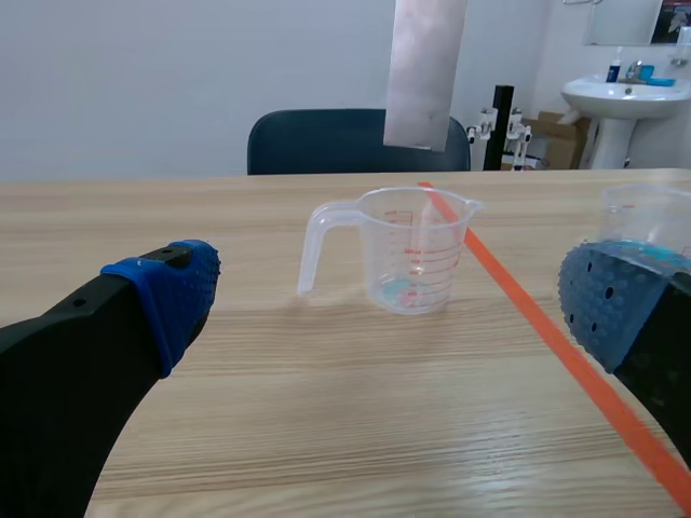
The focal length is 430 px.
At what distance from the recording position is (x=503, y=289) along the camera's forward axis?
1.295 ft

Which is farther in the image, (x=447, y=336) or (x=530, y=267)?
(x=530, y=267)

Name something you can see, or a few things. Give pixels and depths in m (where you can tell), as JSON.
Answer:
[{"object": "blue-liquid beaker", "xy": [645, 221]}, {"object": "plate", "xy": [424, 70], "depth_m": 0.281}, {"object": "dark chair", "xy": [355, 141], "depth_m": 0.852}]

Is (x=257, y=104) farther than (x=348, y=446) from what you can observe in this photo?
Yes

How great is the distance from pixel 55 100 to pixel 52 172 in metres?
0.19

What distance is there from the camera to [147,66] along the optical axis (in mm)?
1147

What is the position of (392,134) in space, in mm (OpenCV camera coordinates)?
(31, -94, 300)

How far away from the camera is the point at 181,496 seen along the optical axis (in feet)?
0.70

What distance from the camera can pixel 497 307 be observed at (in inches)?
14.54

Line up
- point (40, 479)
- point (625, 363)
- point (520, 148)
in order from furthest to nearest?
point (520, 148) → point (625, 363) → point (40, 479)

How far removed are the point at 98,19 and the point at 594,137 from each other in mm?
2489

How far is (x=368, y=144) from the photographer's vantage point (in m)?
0.86

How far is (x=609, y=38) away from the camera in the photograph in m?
2.46

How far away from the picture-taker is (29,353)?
60mm

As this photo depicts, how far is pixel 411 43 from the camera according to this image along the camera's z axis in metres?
0.27

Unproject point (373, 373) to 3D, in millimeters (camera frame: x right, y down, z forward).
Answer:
(16, 74, 294)

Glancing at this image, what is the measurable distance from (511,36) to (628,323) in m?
2.63

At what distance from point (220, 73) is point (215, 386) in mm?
1190
